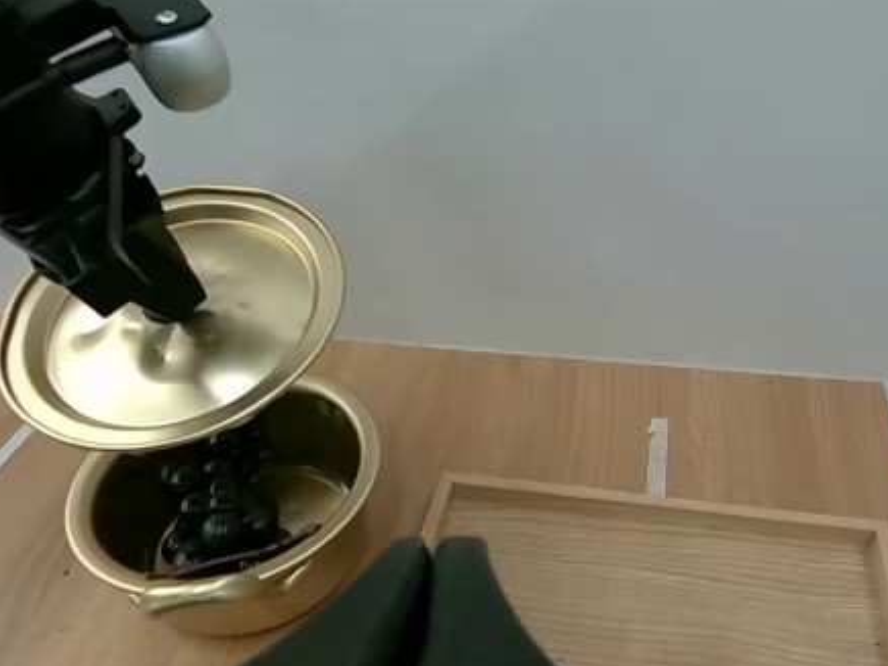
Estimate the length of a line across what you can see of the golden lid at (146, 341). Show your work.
Physical size ≈ 16.9 cm
Edge pixels: (23, 416), (328, 233)
Apparent size = √((328 - 23)² + (416 - 233)²) = 356 px
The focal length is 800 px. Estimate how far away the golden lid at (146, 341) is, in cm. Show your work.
Distance = focal length · physical size / apparent size = 800 · 16.9 / 356 = 38.0 cm
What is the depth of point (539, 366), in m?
0.60
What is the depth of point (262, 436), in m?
0.47
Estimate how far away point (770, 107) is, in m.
0.46
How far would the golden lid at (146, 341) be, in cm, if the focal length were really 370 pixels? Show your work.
Distance = focal length · physical size / apparent size = 370 · 16.9 / 356 = 17.6 cm
